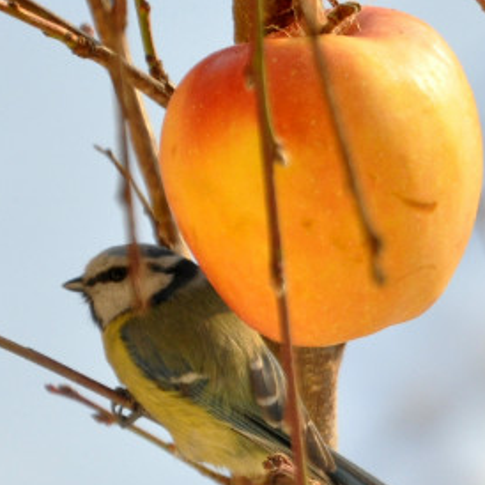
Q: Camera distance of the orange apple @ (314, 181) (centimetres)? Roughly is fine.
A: 52
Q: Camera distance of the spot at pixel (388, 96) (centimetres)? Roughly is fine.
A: 51
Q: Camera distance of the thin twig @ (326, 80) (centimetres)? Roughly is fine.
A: 43
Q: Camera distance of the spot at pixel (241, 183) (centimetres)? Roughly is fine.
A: 53
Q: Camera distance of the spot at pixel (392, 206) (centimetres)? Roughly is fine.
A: 52
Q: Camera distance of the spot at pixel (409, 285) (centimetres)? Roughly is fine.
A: 53
